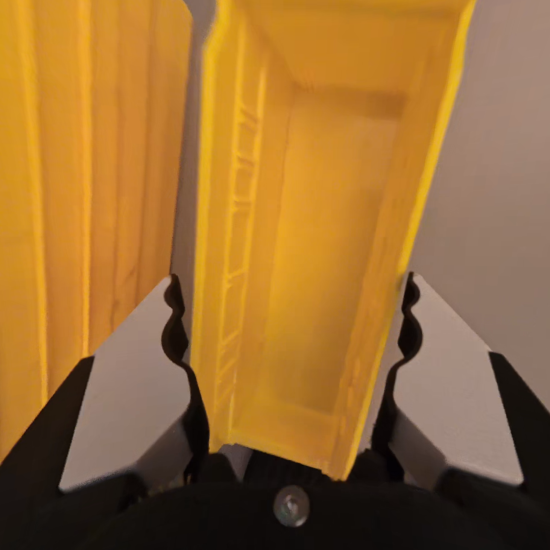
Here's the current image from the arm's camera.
How far is the point at (100, 200) from where the picture was taken?
about 18.0 centimetres
Is the point at (113, 247) in front of the point at (69, 412), as seen from the camera?
nope
I'm trying to tell which is farther from the camera, the point at (428, 455) or the point at (108, 215).
the point at (108, 215)
how far the point at (113, 247) from the point at (69, 412)
about 14.6 centimetres
How far is it from the point at (108, 215) over to the point at (100, 200)?
about 1.2 centimetres
